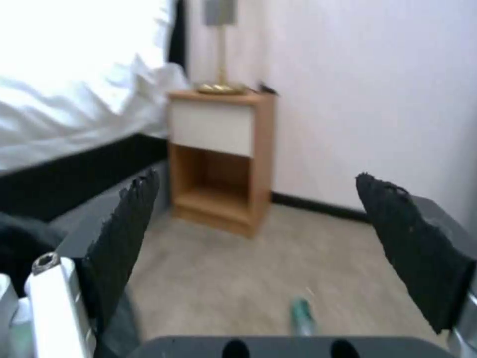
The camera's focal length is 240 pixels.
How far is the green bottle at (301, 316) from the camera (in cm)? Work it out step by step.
Real span: about 6.0 cm
Edge pixels: (290, 317), (312, 316)
Span in pixels = sqrt((312 - 290)^2 + (317 - 316)^2) = 22 px
Distance from the camera = focal length * real span / span in pixels = 240 * 6.0 / 22 = 65.5 cm
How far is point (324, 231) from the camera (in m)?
1.092
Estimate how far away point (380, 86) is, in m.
1.018
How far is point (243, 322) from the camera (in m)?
0.695
